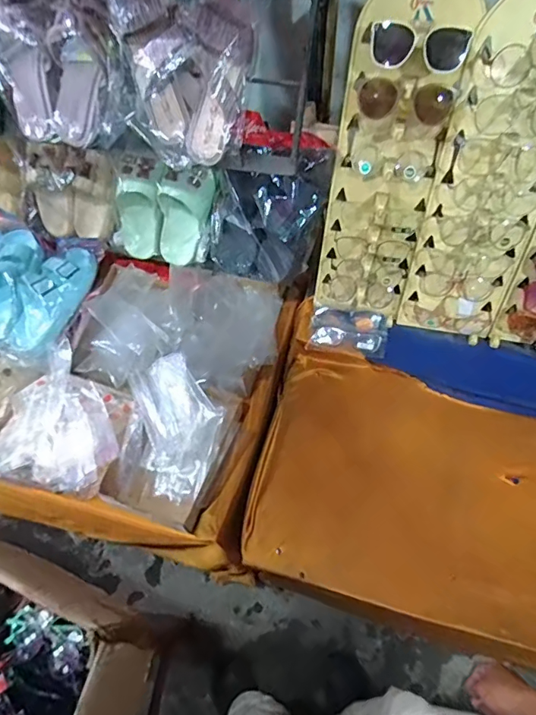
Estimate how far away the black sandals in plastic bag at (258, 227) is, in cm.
79.7
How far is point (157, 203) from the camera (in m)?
0.81
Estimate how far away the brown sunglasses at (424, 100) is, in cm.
62.8
